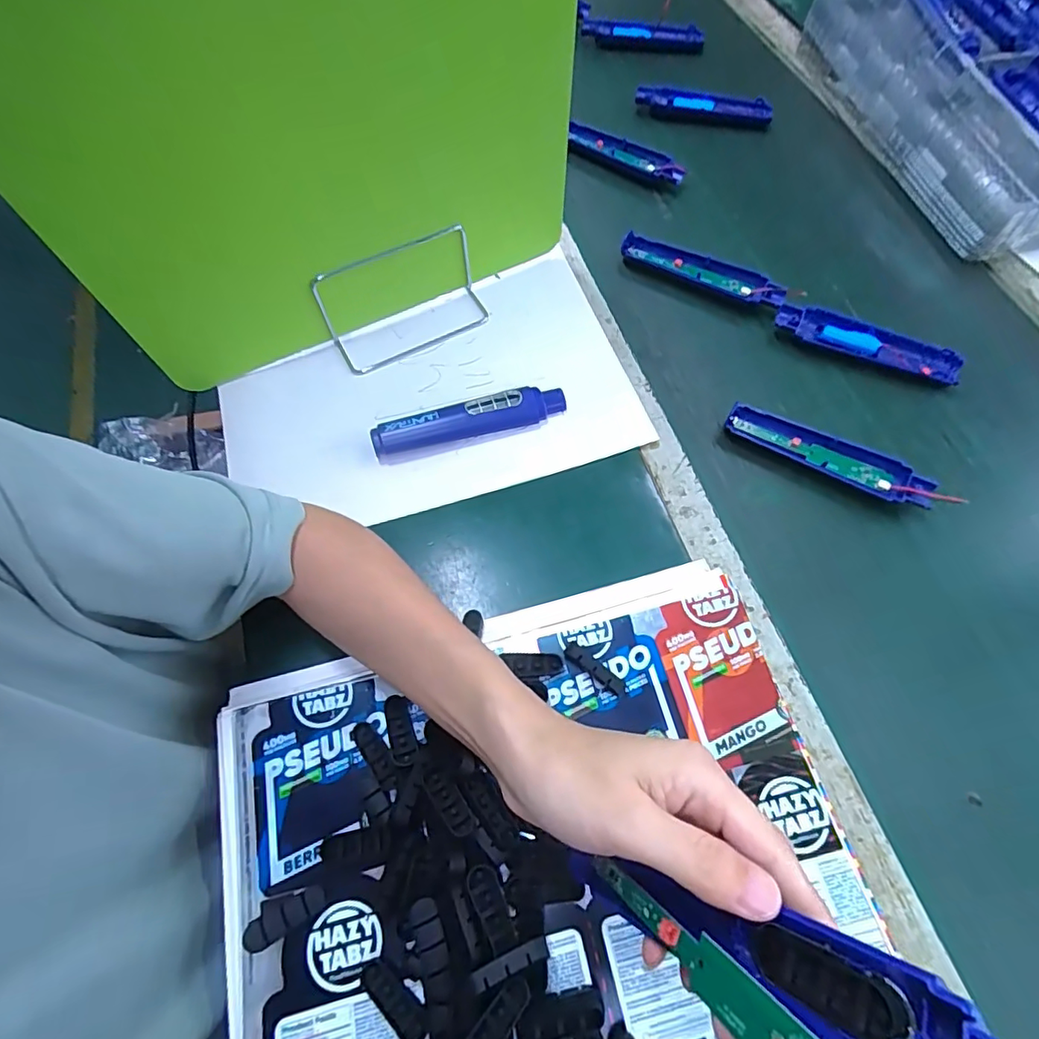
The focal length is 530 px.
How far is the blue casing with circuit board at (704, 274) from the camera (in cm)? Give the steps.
Edges: (620, 245), (784, 299)
Physical size ≈ 18.2 cm
Size in pixels = √((784 − 620)² + (299 − 245)²) = 173 px
Depth = focal length × physical size / size in pixels = 530 × 18.2 / 173 = 55.8 cm
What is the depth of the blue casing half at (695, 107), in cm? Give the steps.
Edges: (634, 99), (773, 116)
Physical size ≈ 18.3 cm
Size in pixels = √((773 − 634)² + (116 − 99)²) = 140 px
Depth = focal length × physical size / size in pixels = 530 × 18.3 / 140 = 69.3 cm
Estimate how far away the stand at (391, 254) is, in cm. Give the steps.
Edges: (326, 329), (472, 276)
Physical size ≈ 14.7 cm
Size in pixels = √((472 − 326)² + (329 − 276)²) = 155 px
Depth = focal length × physical size / size in pixels = 530 × 14.7 / 155 = 50.3 cm
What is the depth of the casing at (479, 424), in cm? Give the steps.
Edges: (371, 440), (564, 398)
Physical size ≈ 17.7 cm
Size in pixels = √((564 − 371)² + (440 − 398)²) = 198 px
Depth = focal length × physical size / size in pixels = 530 × 17.7 / 198 = 47.4 cm
